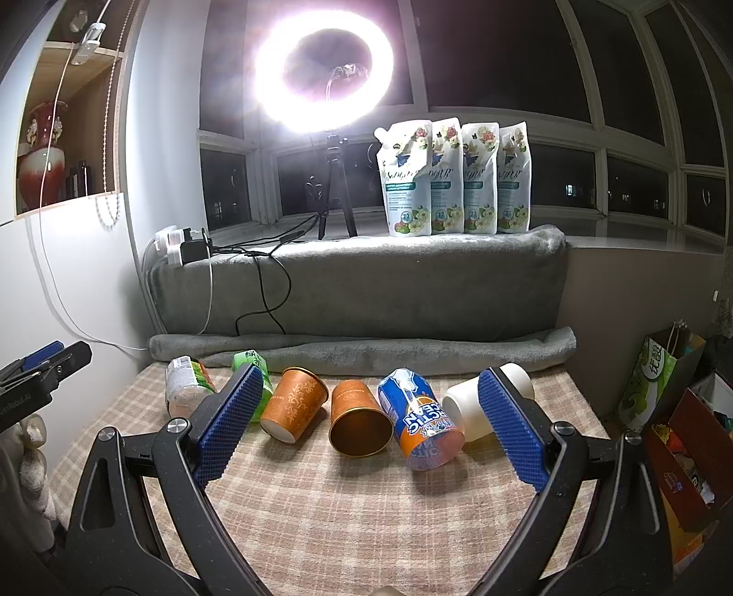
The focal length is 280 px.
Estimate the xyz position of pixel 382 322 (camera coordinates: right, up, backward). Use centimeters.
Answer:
(2.3, -5.2, -44.9)

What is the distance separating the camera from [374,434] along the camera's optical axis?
0.986 feet

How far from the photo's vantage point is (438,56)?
0.872 metres

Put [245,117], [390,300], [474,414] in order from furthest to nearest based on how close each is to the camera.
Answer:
[245,117] > [390,300] > [474,414]

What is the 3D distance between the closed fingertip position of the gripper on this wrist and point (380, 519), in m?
0.195

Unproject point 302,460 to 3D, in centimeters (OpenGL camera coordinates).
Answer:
(-7.7, -20.0, -28.3)

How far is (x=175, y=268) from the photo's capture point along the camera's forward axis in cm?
47.9

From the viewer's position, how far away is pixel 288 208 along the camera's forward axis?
4.011ft

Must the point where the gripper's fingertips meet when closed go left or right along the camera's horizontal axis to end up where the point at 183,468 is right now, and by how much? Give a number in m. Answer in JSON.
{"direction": "left", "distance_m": 0.049}

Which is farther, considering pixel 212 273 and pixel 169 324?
pixel 169 324

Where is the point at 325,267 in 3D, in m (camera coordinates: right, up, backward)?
(-0.066, 0.033, -0.433)

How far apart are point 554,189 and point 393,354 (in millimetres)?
1133

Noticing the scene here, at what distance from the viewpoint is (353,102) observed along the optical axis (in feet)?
1.415

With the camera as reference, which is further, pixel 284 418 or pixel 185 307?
pixel 185 307

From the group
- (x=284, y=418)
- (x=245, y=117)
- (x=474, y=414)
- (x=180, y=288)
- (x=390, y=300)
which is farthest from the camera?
(x=245, y=117)

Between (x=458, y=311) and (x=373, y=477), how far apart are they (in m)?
0.277

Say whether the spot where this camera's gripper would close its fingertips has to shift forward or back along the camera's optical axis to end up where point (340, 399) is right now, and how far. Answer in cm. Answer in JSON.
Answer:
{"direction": "forward", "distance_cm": 17.8}

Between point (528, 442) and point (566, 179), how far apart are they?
4.472ft

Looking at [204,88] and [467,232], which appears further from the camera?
[204,88]

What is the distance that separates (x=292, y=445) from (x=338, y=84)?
1.984ft

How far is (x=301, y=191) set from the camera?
1.193 metres

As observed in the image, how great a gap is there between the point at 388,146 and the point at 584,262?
16.41 inches

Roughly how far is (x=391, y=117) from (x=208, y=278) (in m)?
0.939

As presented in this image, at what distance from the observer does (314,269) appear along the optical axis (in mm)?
437

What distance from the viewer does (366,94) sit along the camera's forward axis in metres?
0.425

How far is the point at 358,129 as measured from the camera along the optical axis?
40.33 inches

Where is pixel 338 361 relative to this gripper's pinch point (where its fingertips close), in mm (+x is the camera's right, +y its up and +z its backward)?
(-48, -75, -302)
